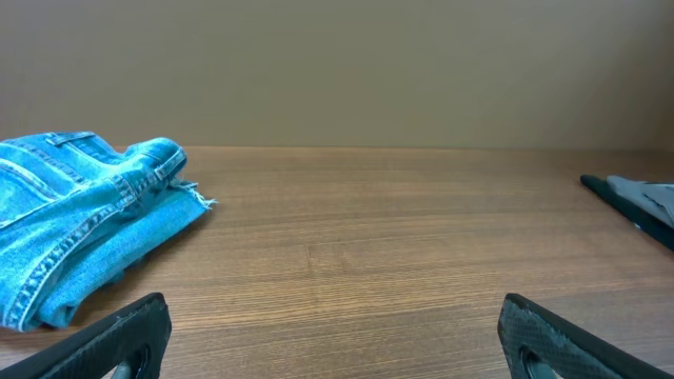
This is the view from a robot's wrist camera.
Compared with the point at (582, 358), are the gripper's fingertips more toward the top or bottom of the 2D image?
Top.
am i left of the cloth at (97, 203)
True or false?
False.
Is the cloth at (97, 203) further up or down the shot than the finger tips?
Up.
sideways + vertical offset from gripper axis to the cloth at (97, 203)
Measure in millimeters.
Left by 225 millimeters and down by 79 millimeters.
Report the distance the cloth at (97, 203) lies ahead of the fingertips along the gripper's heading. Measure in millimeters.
Approx. 209 millimeters.
